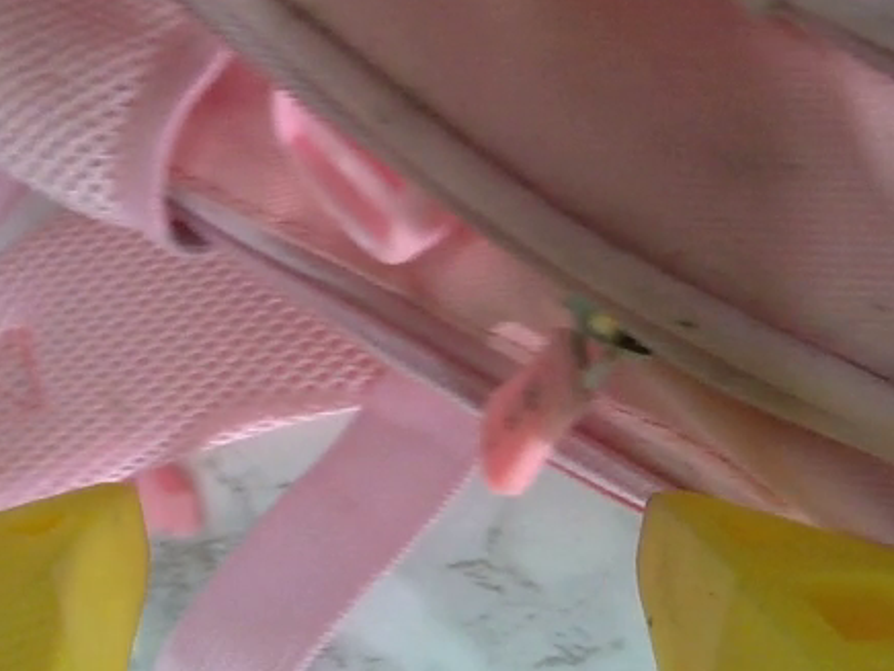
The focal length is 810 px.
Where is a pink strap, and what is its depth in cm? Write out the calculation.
Pixel: (363, 528)
Edge pixels: (264, 516), (359, 595)
Apparent size = sqrt((359 - 264)^2 + (595 - 516)^2) = 124 px
True size ≈ 2.5 cm
Depth = focal length * true size / apparent size = 810 * 2.5 / 124 = 16.3 cm
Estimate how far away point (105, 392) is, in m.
0.17
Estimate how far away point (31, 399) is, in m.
0.17
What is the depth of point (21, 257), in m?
0.18
